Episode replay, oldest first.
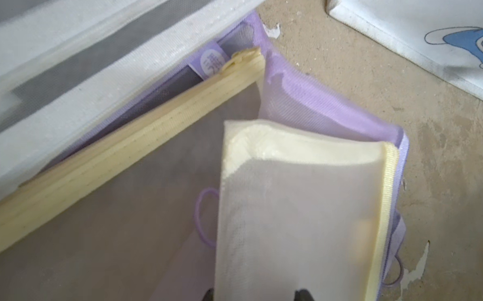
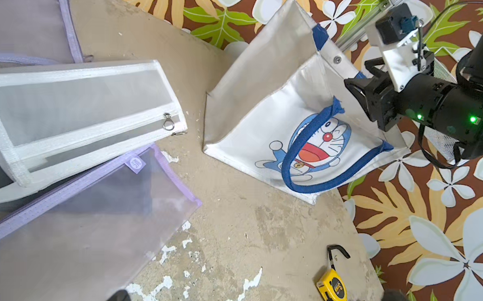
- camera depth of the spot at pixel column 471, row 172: 609 mm
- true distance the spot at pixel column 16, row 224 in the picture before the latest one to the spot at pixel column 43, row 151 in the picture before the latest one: 25 mm
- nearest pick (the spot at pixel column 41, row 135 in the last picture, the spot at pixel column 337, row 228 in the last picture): the spot at pixel column 41, row 135 in the last picture
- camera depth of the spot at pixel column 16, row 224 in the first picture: 98 mm
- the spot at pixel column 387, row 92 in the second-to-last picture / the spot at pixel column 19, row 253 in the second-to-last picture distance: 263 mm
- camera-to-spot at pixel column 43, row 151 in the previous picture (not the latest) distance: 99 mm
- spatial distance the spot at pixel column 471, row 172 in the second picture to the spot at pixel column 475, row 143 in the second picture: 438 mm
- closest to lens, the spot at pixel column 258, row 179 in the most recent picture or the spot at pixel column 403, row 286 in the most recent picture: the spot at pixel column 258, row 179 in the most recent picture
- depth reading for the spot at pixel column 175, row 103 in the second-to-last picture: 128 mm
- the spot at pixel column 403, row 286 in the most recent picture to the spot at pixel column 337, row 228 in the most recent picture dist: 255 mm
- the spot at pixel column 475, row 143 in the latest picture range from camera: 284 mm
